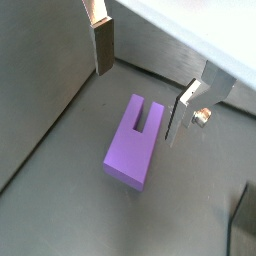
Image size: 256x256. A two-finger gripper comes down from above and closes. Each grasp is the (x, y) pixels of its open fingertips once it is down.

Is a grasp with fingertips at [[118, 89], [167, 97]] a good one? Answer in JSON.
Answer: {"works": false, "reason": "misses"}

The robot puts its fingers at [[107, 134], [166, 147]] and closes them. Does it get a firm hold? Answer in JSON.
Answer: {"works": true}

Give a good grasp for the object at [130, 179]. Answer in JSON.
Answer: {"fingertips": [[113, 129], [161, 151]]}

